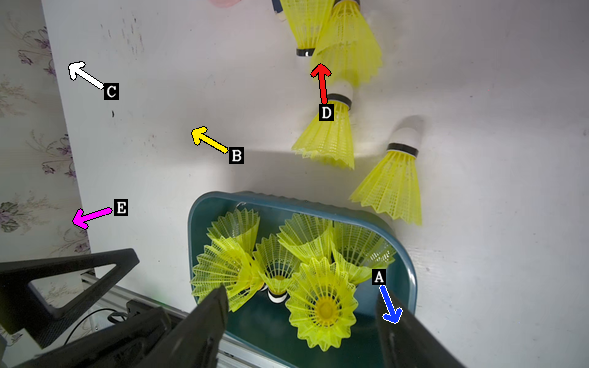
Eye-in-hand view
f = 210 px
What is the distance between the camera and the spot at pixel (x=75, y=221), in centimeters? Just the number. 51.7
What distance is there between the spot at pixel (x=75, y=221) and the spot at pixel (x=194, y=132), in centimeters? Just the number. 48.4
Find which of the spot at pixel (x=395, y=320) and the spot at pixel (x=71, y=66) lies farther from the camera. spot at pixel (x=71, y=66)
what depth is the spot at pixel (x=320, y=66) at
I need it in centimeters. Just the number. 21.2
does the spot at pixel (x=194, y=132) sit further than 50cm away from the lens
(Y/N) N
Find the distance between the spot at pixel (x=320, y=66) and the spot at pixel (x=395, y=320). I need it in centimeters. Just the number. 20.9
